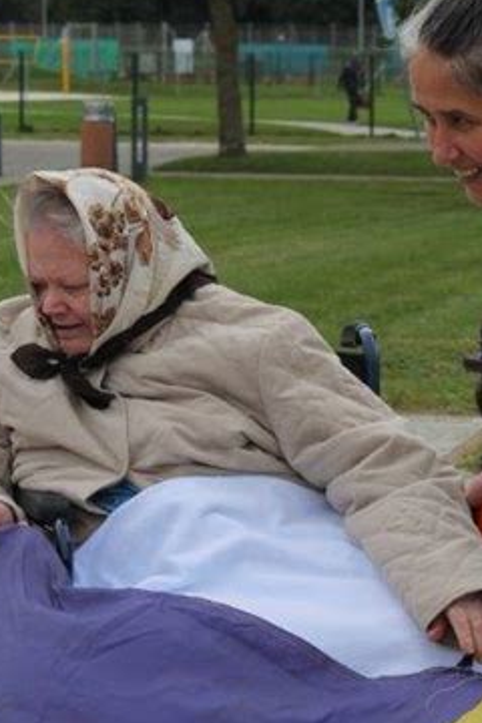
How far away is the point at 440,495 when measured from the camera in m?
4.17

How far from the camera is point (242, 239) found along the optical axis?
19.0 meters

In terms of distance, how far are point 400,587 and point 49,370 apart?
3.15ft

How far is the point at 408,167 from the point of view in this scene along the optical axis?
1212 inches

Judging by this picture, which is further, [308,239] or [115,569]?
[308,239]

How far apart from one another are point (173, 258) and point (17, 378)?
378mm

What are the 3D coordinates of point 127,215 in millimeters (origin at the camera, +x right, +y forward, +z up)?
(-212, 4544, 272)

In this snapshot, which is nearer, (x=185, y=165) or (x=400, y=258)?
(x=400, y=258)

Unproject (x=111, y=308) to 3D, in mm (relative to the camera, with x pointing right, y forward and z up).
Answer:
(-241, 4514, 99)

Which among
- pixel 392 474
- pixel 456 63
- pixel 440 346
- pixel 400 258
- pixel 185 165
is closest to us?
pixel 456 63

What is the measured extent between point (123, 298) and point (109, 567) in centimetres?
56

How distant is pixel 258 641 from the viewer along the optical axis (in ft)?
12.4

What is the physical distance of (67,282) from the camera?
14.8 feet

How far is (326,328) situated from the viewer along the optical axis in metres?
13.1

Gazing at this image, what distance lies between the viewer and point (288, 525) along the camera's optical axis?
166 inches

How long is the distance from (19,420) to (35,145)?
29.2 metres

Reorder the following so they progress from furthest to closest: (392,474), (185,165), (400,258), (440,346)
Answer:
(185,165) > (400,258) > (440,346) > (392,474)

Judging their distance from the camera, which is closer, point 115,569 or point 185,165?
point 115,569

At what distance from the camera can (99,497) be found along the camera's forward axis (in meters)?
4.46

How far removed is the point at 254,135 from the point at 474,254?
2118cm

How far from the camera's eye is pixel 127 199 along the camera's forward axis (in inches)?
179

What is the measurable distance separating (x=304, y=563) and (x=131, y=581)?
0.31 metres

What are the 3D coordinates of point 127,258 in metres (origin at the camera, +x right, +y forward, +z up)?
(-0.21, 4.52, 0.19)
